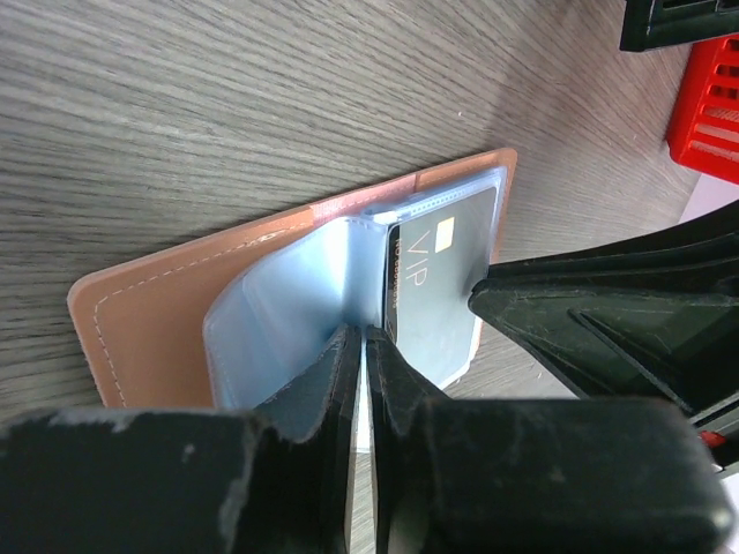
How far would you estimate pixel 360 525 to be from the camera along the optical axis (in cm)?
22.8

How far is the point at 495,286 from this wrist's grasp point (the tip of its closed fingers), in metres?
0.055

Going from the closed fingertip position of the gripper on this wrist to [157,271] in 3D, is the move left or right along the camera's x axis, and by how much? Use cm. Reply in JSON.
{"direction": "left", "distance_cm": 4.2}

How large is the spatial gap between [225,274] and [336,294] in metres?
0.036

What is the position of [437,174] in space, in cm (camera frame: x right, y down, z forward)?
(2.3, -3.6, 15.5)

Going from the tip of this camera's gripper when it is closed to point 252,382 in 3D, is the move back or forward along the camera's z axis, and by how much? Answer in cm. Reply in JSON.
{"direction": "back", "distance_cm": 3.0}

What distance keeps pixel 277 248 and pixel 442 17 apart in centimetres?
8.2

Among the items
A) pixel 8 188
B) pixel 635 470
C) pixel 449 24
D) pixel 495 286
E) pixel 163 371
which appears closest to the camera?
pixel 635 470

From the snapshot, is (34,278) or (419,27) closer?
(34,278)

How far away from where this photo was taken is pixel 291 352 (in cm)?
12.6

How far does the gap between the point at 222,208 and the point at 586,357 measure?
0.138 m

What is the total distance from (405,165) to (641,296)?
8.6 centimetres

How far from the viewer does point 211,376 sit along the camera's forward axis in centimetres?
11.4

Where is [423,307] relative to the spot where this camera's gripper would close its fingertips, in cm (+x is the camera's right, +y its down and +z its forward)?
(2.2, -0.8, 0.9)

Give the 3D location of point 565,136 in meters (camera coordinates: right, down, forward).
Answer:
(0.097, -0.071, 0.224)

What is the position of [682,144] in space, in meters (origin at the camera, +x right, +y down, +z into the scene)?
(0.243, -0.105, 0.349)

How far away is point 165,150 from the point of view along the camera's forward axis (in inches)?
3.47

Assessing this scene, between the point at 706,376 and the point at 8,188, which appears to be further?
the point at 706,376

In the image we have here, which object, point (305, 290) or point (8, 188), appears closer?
point (8, 188)

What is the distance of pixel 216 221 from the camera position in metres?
0.102

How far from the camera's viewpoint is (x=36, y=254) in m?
0.079

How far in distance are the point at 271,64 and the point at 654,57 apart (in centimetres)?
27.4

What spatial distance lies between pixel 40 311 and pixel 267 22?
2.83 inches

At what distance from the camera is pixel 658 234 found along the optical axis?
0.528 feet

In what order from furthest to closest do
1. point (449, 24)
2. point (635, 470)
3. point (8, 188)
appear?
point (449, 24) > point (8, 188) > point (635, 470)

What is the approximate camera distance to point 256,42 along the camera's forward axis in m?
0.093

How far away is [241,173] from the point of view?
0.102m
